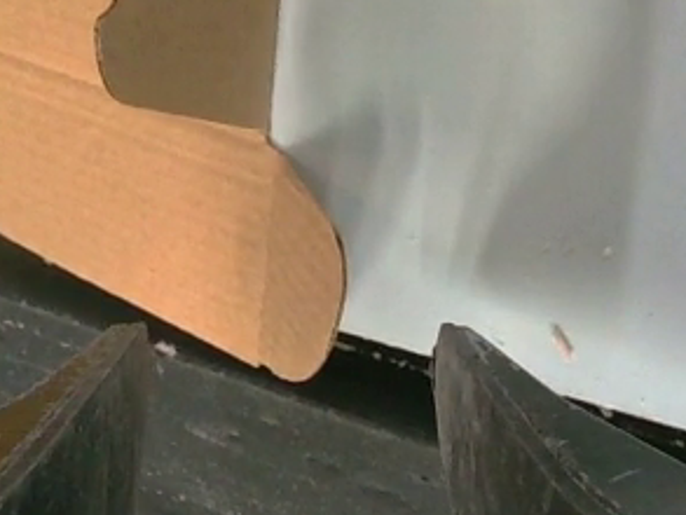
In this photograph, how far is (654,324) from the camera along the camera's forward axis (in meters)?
0.142

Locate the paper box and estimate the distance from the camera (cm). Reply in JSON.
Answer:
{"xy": [125, 183], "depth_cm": 20.5}

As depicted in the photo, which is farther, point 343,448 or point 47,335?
point 47,335

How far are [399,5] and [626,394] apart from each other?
7.3 centimetres

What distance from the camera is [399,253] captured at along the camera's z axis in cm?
16.7

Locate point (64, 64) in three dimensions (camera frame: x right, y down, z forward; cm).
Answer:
(-6.4, -4.4, 20.6)

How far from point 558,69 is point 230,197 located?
0.244ft

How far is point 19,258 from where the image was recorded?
0.838ft

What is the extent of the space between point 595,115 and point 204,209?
8.7 centimetres

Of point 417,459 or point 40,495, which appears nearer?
point 40,495

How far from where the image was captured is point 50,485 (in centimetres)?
9.5

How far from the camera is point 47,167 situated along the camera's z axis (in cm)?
22.1

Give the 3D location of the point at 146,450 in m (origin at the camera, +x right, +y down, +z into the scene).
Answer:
(-0.050, 0.049, 0.230)

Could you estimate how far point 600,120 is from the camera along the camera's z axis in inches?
5.41

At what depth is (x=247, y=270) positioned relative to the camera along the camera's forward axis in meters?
0.189

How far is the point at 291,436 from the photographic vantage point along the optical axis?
0.196 meters

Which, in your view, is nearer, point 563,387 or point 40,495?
point 40,495

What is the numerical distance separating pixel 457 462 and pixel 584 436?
46 millimetres
